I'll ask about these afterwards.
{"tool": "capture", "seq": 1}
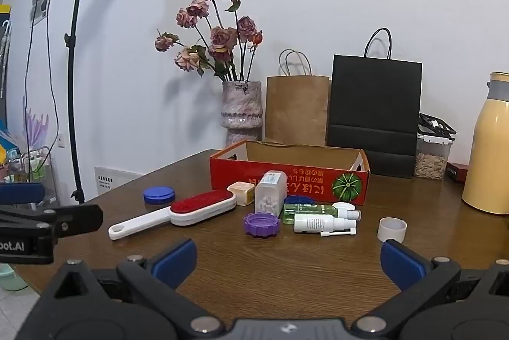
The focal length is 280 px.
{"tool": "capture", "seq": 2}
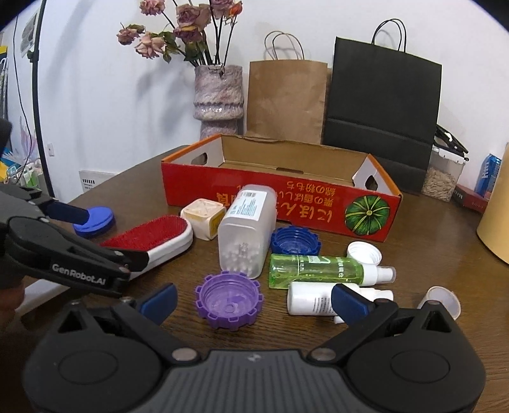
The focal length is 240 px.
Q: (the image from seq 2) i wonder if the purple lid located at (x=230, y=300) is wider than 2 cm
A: Yes
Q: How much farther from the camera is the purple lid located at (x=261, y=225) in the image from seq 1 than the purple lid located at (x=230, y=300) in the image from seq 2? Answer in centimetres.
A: 21.8
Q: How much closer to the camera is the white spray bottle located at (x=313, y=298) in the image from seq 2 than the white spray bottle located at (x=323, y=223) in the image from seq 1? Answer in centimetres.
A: 24.4
